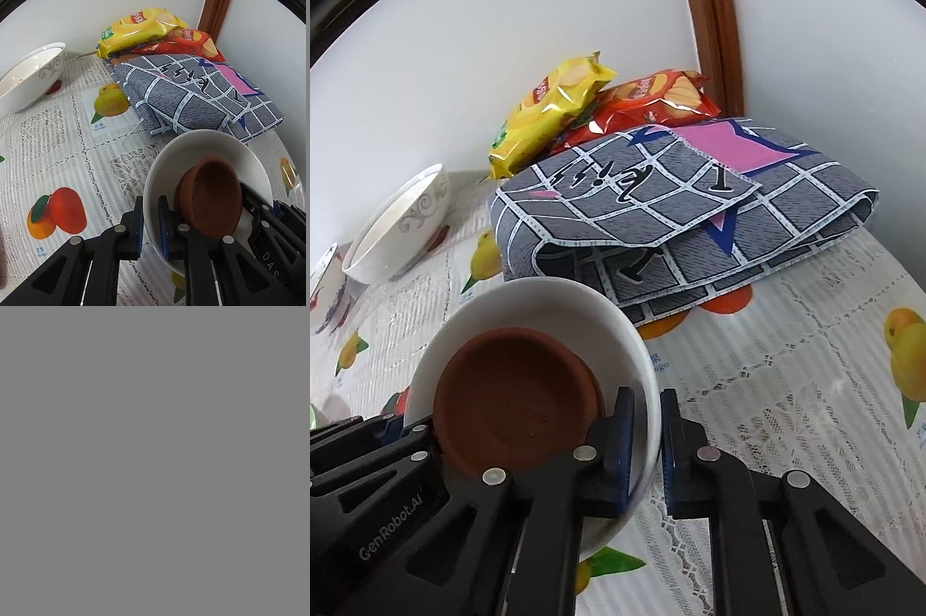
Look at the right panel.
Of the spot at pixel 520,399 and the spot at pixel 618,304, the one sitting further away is the spot at pixel 618,304.
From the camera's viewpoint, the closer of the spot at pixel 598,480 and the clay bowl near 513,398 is the spot at pixel 598,480.
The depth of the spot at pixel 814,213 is 14 centimetres.
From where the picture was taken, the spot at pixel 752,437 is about 12 centimetres away.
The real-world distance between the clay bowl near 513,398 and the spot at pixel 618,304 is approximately 7 centimetres.
